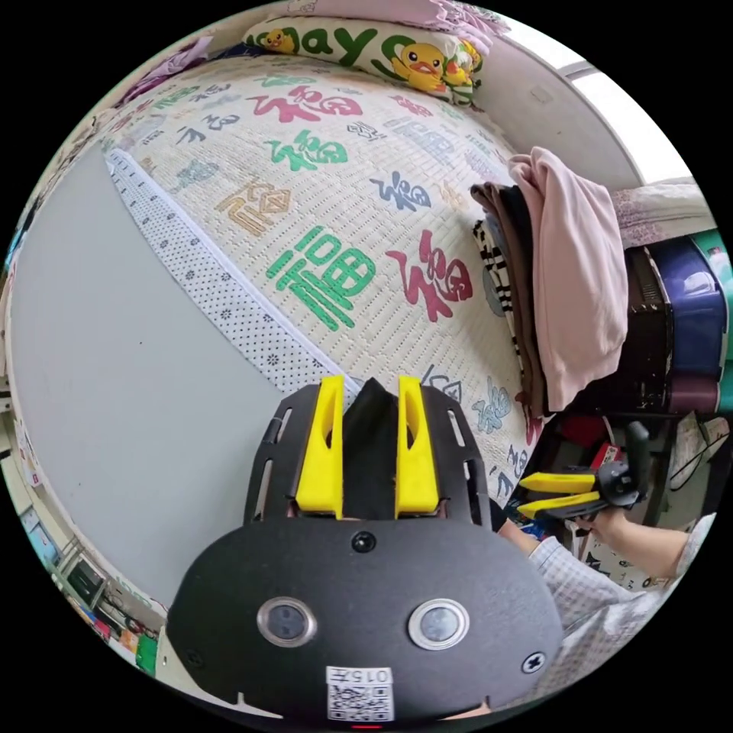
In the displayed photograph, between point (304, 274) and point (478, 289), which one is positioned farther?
point (478, 289)

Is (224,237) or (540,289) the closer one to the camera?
(224,237)

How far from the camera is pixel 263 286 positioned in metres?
0.19

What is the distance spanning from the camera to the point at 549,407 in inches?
11.46

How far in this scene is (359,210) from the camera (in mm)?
219

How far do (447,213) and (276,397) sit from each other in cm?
35.1

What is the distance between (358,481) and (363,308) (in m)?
0.18

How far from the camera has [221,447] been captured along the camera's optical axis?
0.17 metres

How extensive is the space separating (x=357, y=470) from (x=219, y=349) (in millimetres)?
179

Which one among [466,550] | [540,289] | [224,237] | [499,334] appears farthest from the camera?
[499,334]

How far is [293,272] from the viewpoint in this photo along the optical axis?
0.20 m

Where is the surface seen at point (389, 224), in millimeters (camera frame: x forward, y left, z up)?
(232, -27, 190)

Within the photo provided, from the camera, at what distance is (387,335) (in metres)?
0.23

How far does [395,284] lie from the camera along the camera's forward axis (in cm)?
23.5

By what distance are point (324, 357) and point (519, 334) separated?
1.012 feet

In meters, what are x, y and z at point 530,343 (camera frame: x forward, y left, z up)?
(0.284, -0.260, 0.049)

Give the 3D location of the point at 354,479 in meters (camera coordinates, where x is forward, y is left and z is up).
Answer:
(0.203, 0.014, -0.107)

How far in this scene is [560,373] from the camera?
25.8cm

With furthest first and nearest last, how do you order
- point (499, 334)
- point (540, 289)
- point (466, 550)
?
1. point (499, 334)
2. point (540, 289)
3. point (466, 550)

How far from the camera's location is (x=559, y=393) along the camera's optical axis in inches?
10.68

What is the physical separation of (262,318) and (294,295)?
0.04 m

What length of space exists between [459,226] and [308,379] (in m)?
0.32

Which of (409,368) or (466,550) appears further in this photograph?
(409,368)
